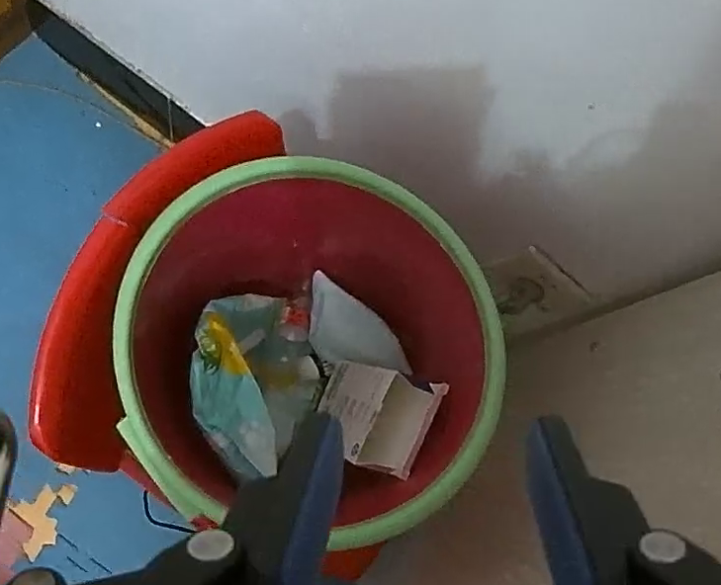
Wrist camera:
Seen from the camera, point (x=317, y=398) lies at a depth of 56.1 cm.
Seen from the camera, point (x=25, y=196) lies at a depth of 79.7 cm.
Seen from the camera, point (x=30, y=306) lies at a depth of 76.9 cm.
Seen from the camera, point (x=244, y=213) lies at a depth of 41.7 cm.
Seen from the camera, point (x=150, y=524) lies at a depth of 74.9 cm.
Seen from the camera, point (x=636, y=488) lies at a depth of 34.3 cm.
